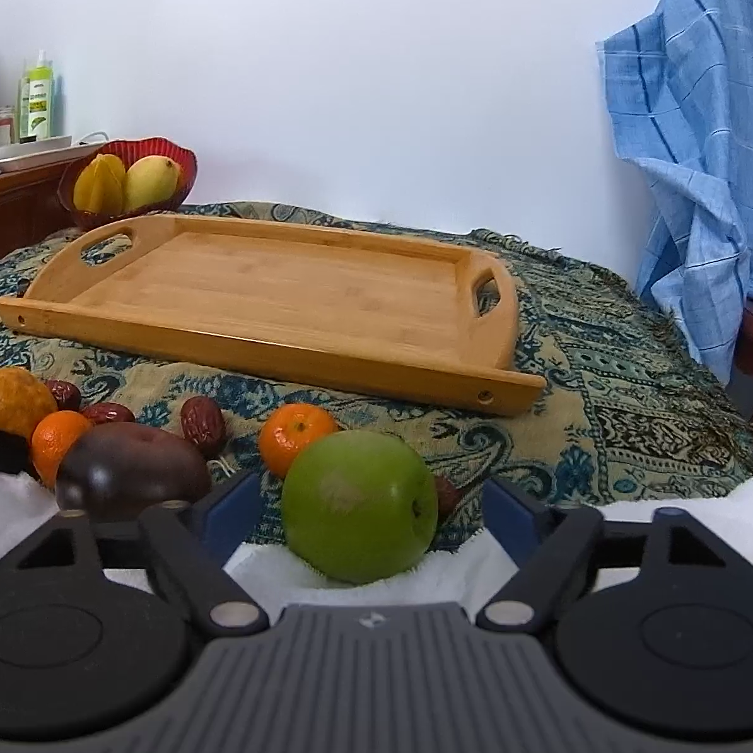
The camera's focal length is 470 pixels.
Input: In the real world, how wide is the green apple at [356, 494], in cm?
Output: 5.7 centimetres
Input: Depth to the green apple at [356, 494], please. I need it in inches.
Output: 6.0 inches
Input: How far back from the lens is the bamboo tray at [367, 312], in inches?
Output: 13.3 inches
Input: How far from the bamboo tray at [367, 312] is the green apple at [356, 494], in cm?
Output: 20.5 centimetres
